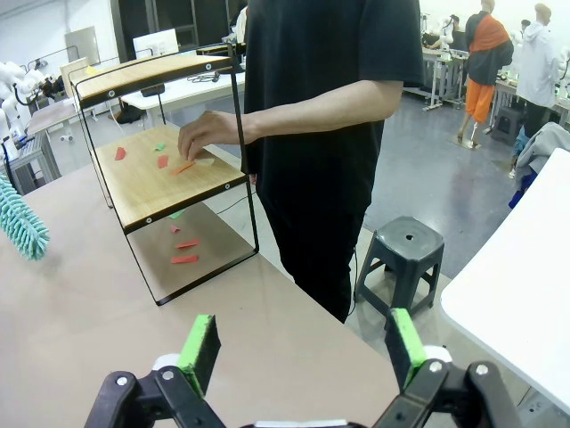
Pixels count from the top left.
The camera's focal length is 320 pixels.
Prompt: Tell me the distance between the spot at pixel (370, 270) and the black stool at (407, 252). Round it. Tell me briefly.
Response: I'd say 0.28 meters.

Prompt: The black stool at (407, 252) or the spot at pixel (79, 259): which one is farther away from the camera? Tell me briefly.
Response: The black stool at (407, 252) is further.

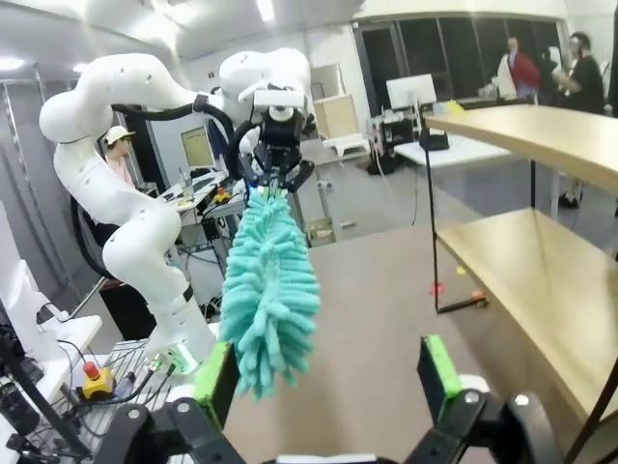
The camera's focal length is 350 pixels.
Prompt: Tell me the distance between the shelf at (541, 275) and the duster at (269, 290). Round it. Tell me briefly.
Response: I'd say 0.34 meters.

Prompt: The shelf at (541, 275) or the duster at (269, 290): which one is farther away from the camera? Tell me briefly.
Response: The shelf is further.

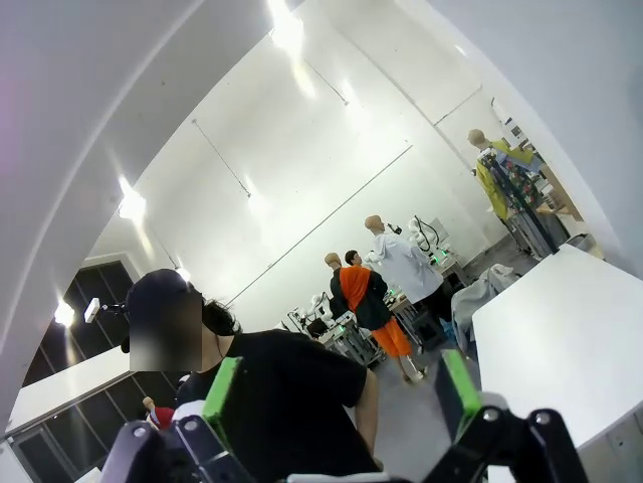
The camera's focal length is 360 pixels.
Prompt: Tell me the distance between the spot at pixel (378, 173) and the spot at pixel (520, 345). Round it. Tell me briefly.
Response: I'd say 4.89 meters.

